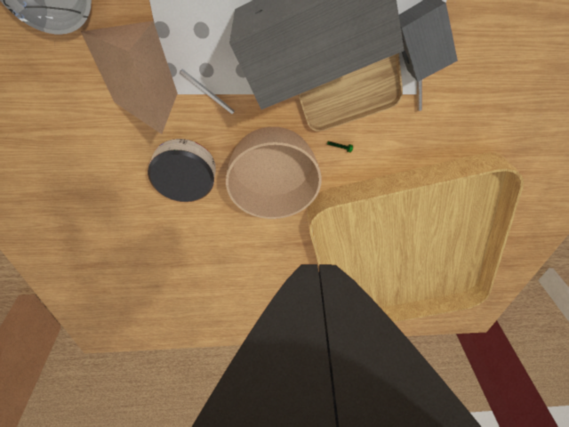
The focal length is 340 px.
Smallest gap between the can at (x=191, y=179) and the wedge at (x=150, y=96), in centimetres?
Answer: 5.7
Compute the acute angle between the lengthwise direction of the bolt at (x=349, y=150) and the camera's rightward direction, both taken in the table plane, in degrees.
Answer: 18
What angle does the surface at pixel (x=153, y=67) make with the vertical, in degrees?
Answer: 0
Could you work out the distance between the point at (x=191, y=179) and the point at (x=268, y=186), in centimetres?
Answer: 11.1
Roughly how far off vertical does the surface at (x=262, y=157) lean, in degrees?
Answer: 90
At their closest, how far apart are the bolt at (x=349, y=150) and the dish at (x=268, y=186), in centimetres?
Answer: 2.2
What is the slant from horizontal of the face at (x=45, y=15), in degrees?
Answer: 44
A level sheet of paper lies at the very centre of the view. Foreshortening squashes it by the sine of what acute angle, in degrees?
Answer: 47
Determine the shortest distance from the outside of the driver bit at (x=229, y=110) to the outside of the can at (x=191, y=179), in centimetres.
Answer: 6.2
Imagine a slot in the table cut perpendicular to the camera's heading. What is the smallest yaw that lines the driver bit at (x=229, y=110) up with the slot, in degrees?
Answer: 44
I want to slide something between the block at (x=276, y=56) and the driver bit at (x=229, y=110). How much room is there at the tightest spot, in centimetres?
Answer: 6.0
